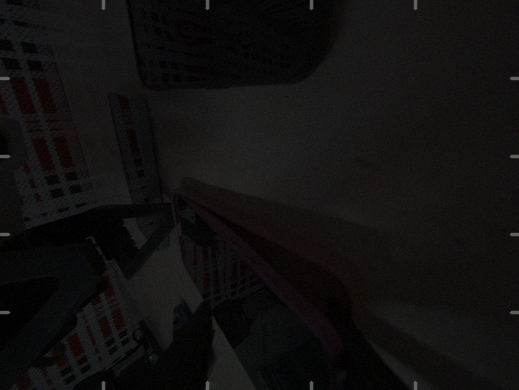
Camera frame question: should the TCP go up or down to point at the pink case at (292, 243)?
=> Up
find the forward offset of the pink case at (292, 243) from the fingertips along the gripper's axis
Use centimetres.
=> 1.6 cm
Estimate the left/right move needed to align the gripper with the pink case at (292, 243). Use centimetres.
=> 1.3 cm right
